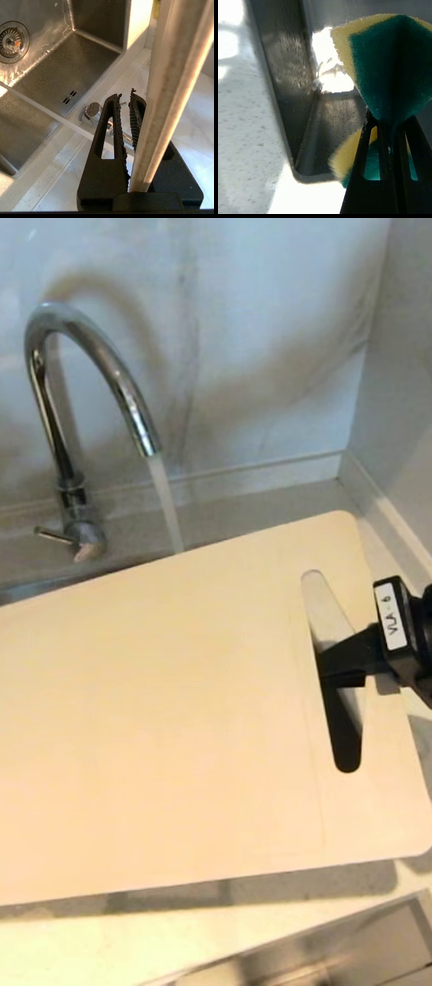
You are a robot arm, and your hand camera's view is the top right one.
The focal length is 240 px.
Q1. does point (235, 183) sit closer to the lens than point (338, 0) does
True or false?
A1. True

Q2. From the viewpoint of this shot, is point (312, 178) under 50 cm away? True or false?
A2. True

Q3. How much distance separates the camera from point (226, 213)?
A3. 28.9 cm

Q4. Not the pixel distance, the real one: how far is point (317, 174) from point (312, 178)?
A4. 0.7 cm

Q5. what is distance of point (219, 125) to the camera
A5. 25.2 cm

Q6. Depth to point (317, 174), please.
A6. 26.7 cm

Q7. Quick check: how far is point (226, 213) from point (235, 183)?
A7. 4.5 cm

